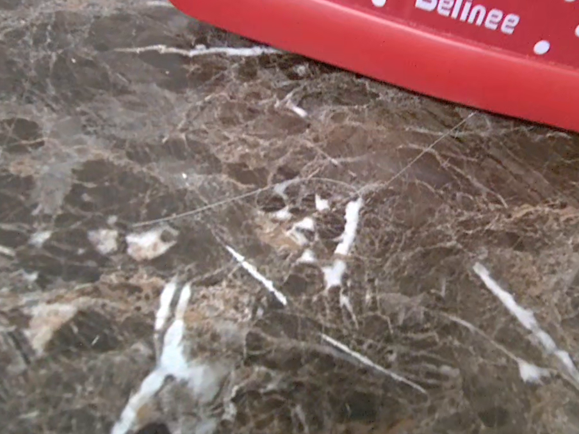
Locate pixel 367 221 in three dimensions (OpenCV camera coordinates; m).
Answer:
(0.033, 0.002, 0.175)

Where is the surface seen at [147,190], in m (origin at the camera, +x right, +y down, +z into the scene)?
(-0.052, -0.010, 0.182)

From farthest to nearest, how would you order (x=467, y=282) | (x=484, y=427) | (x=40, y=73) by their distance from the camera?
(x=40, y=73), (x=467, y=282), (x=484, y=427)

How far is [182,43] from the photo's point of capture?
223 mm

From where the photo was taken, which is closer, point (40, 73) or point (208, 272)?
point (208, 272)

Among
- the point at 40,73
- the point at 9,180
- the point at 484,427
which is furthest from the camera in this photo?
the point at 40,73

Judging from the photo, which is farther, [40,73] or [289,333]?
[40,73]

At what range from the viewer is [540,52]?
0.16 m

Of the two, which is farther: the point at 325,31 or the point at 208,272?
the point at 325,31

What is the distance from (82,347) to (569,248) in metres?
0.19

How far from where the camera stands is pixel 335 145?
19.4 centimetres

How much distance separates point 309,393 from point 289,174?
0.08m

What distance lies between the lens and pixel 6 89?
206 mm

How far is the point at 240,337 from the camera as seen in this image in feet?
0.50

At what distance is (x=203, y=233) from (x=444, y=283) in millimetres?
94

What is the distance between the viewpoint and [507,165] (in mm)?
190

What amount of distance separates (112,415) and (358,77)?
0.17 metres

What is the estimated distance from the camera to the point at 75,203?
17.9 centimetres

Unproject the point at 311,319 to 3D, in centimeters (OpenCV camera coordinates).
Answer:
(0.9, 3.4, 15.6)

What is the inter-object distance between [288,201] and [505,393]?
0.11 m

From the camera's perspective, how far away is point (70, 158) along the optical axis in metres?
0.19

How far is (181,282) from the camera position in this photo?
0.537 feet

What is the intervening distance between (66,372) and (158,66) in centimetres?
12.7
